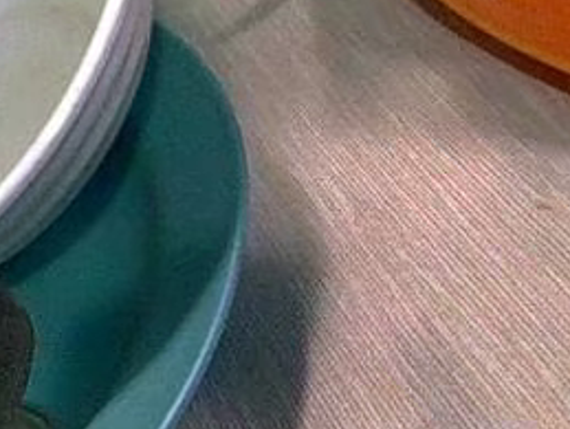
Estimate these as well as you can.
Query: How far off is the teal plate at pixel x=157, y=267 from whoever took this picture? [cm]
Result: 21.2 centimeters, roughly.
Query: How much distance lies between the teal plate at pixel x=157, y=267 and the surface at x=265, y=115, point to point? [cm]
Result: I get 6.7 centimeters.
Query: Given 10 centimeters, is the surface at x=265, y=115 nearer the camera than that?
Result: No.
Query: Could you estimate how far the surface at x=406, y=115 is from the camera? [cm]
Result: Approximately 24.5 centimeters.
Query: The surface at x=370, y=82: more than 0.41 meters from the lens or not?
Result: No.
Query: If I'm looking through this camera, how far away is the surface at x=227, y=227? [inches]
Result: Maybe 7.7 inches.
